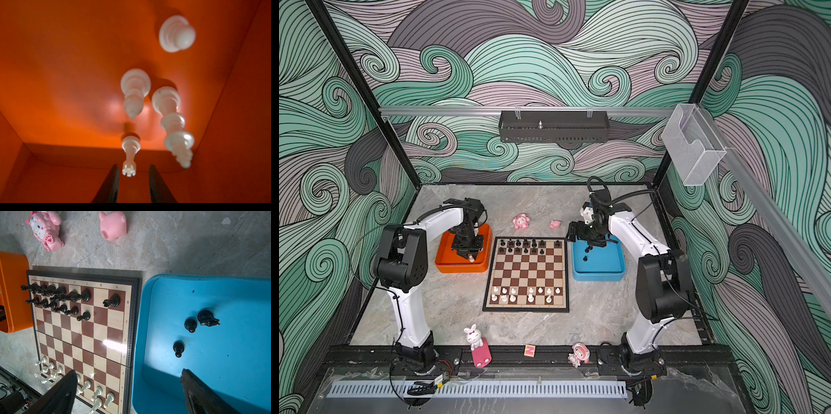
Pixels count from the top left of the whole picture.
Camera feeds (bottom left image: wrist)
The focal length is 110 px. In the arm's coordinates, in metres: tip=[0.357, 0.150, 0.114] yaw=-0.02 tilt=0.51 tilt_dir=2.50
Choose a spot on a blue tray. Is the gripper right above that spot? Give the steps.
Blue tray: pixel (243, 369)
Where the gripper would land: (153, 333)
Offset right in the picture ≈ 0.117 m
Offset up in the picture ≈ -0.030 m
Picture right, in the arm's axes = (cos(yaw), sin(yaw)) = (cos(-0.02), sin(-0.02)) = (1.000, -0.020)
Picture up, in the arm's axes = (-sin(yaw), cos(yaw)) = (0.020, 1.000)
Move = offset right * picture right + offset up * picture up = 0.117 * (1.000, -0.020) + (-0.030) * (0.020, 1.000) = (0.116, -0.032) m
Goal = tip + move = (0.357, 0.150) + (0.116, -0.032) = (0.473, 0.118) m
Length of the move = sqrt(0.116^2 + (-0.032)^2) = 0.120 m
Lined up (within 0.02 m)? 0.120 >= 0.02, so no
